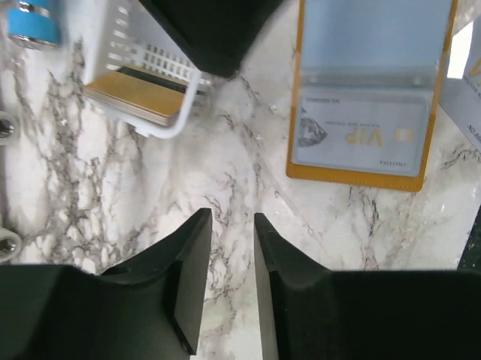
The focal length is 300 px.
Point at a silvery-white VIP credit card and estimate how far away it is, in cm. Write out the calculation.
Pixel: (353, 130)
Endpoints: (295, 123), (424, 137)
Span in the image = √((424 - 295)² + (137 - 123)²) = 130 px
Physical span ≈ 9.6 cm
Depth = focal length · physical span / span in the image = 300 · 9.6 / 130 = 22.2 cm
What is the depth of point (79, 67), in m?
0.304
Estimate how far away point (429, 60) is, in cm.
20.6
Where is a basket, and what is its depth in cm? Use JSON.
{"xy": [114, 50], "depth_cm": 26.1}
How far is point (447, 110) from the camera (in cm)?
20.9
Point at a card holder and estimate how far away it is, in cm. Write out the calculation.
Pixel: (363, 119)
Endpoints: (294, 84), (438, 96)
Span in the image = √((438 - 294)² + (96 - 84)²) = 144 px
Physical span ≈ 10.4 cm
Depth = focal length · physical span / span in the image = 300 · 10.4 / 144 = 21.7 cm
